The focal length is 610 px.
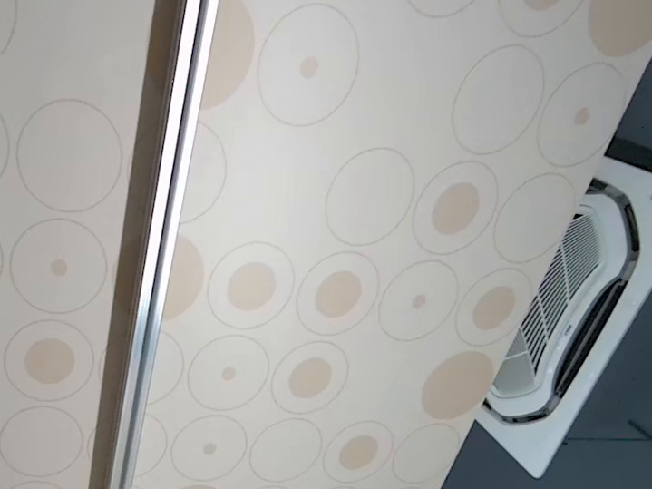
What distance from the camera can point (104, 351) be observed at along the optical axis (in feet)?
2.19

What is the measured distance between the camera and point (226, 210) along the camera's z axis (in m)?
0.67

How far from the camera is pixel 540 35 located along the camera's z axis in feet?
2.48

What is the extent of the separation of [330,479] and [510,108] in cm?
49.5

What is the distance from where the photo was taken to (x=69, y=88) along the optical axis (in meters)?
0.56

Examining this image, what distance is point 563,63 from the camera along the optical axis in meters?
0.78

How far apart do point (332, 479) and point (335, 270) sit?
31.5cm

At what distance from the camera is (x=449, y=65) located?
0.72 m

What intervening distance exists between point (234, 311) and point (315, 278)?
4.00 inches

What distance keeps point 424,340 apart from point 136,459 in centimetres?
39.9

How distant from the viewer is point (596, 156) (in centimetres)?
85.0

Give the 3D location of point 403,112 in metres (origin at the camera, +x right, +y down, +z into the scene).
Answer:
(0.069, -0.126, 0.720)

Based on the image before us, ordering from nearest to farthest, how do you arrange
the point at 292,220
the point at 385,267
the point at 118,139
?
1. the point at 118,139
2. the point at 292,220
3. the point at 385,267

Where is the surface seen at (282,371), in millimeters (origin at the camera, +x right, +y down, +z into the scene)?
(-57, 151, 779)

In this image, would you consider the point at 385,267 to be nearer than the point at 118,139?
No

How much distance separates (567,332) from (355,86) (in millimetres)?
1761

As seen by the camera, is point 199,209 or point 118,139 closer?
point 118,139

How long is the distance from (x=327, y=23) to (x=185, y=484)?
552mm

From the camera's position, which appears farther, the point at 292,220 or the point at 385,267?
the point at 385,267

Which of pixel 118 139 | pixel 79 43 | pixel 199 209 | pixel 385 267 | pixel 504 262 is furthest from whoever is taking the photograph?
pixel 504 262

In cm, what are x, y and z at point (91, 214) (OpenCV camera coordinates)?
(-24.2, -3.2, 60.6)

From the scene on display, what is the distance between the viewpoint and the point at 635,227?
2.18m

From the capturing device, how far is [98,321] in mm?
650
